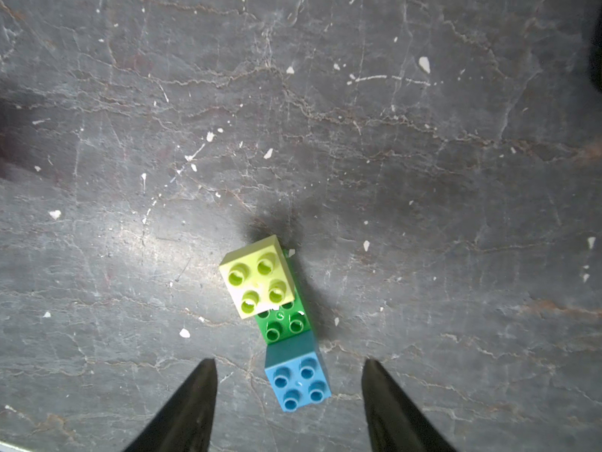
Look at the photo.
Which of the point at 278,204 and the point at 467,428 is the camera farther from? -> the point at 467,428
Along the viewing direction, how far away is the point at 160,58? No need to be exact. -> 14 cm
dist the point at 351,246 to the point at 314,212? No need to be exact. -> 3 cm
